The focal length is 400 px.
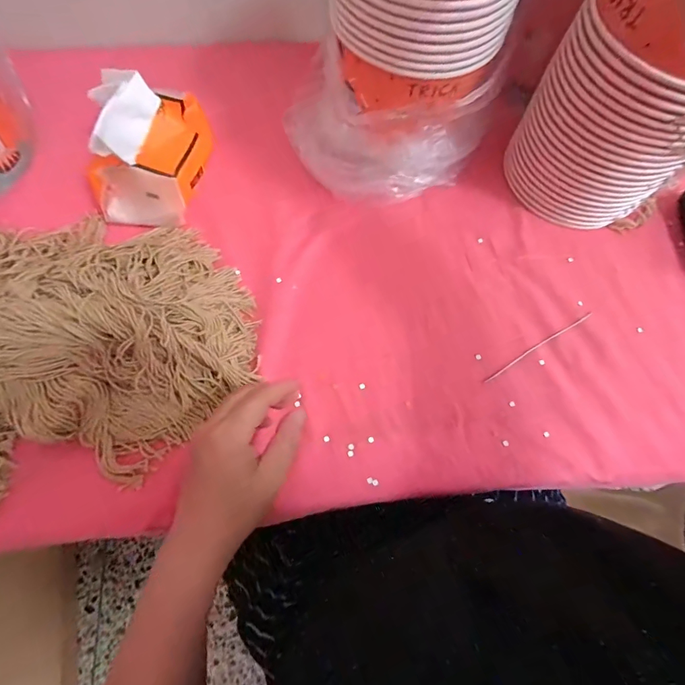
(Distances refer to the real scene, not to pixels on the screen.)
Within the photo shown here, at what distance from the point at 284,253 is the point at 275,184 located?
95mm

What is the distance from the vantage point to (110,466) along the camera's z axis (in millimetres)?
348

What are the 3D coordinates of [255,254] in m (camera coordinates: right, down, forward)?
(-0.094, -0.096, 0.429)

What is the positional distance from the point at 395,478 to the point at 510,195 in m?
0.350

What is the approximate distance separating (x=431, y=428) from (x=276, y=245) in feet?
0.833

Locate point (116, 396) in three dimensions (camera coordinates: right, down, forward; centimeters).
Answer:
(-19.8, 4.7, 34.7)

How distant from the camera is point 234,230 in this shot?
0.443 m

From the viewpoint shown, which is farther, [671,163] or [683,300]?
[683,300]

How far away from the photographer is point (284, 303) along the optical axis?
40.3cm

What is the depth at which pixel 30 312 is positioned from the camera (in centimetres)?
30.0

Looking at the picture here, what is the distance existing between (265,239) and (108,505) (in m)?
0.436

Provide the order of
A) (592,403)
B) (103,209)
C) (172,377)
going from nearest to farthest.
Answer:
1. (172,377)
2. (592,403)
3. (103,209)

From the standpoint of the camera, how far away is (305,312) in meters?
0.402

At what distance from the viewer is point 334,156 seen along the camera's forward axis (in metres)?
0.446

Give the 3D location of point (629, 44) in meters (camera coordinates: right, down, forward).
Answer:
(0.223, -0.231, 0.307)

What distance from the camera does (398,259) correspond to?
431 mm

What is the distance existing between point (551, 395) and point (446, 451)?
119 millimetres

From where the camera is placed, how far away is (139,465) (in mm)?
351

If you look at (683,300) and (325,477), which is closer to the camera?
(325,477)

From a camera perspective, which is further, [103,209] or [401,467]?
[103,209]

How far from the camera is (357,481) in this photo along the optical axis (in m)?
0.358

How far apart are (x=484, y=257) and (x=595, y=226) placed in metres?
0.140

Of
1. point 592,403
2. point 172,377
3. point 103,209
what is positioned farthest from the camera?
point 103,209
